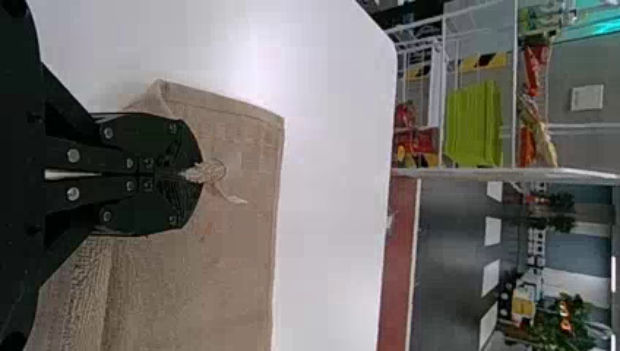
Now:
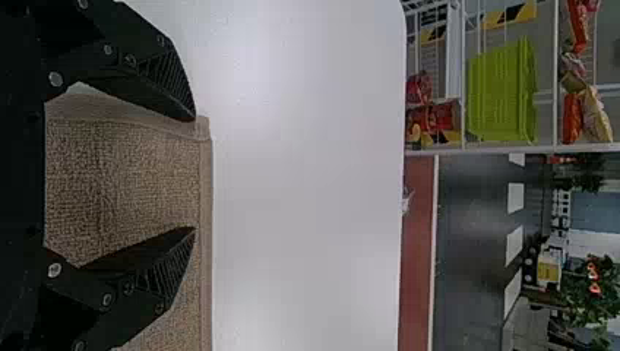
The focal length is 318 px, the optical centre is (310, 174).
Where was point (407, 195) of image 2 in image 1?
[391, 213]
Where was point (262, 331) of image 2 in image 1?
[300, 234]
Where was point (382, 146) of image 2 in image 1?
[376, 139]
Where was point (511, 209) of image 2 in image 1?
[488, 242]
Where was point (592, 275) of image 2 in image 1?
[564, 313]
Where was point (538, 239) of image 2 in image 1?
[515, 275]
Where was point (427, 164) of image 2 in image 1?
[410, 187]
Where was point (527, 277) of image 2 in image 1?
[502, 311]
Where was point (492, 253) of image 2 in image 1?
[469, 285]
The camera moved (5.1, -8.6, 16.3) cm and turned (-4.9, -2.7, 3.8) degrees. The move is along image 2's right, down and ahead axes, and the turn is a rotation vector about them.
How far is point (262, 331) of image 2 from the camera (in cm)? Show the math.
Match in image 1: (300, 234)
Lens distortion: small
Without the rotation = (300, 234) rotated by (4.9, 2.7, -3.8) degrees = (318, 206)
Shift in y = 206 − 331 = -125 px
Pixels from centre = 206 − 174 = 32 px
Depth = (focal length × move down − pixels from centre × move ahead) ÷ shift = (318 × (-8.6) − 32 × 16.3) ÷ (-125) = (-2734.8 − 521.6) ÷ (-125) = -3256.4 ÷ (-125) = 26.1 cm
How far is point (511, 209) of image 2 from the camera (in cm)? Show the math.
Match in image 1: (488, 242)
Lens distortion: small
Without the rotation = (488, 242) rotated by (4.9, 2.7, -3.8) degrees = (509, 203)
Shift in y = 203 − 209 = -6 px, too small to triangulate
Depth by eye ≈ 590.1 cm
